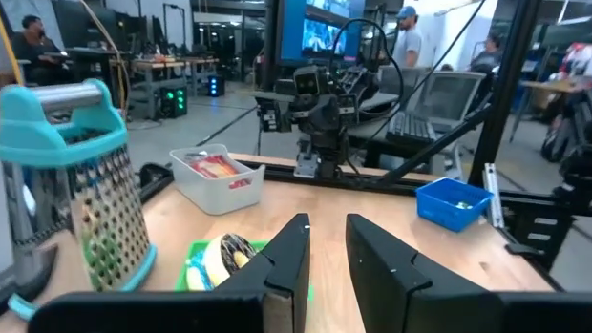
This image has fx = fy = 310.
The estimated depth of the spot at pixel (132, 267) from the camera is 39 centimeters.
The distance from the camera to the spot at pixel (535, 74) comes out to 472 centimeters.
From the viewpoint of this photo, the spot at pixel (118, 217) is 36 centimeters away.
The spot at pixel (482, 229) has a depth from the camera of 63 centimeters.
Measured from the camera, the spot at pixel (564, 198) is 73 centimeters away.
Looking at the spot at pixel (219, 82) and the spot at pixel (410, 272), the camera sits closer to the spot at pixel (410, 272).
